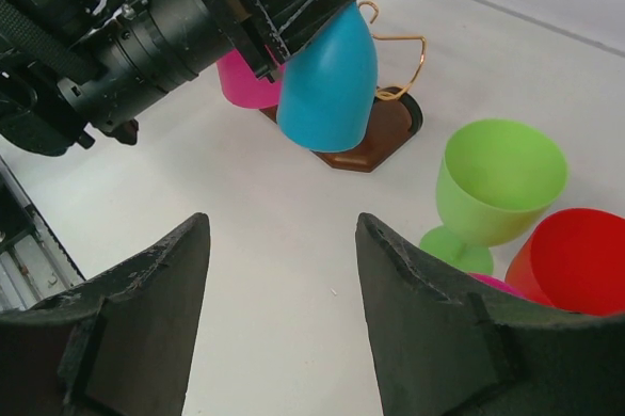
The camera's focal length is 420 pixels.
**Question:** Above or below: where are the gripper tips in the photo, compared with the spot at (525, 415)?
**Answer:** The gripper tips appear above the spot at (525, 415) in the photo.

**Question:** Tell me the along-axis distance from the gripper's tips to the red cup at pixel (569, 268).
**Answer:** About 43mm along the axis.

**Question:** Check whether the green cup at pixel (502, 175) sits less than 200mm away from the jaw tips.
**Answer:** No

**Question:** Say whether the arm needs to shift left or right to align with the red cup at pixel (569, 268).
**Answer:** The red cup at pixel (569, 268)? right.

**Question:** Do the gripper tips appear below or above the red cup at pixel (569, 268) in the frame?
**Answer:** In the frame, the gripper tips are above the red cup at pixel (569, 268).

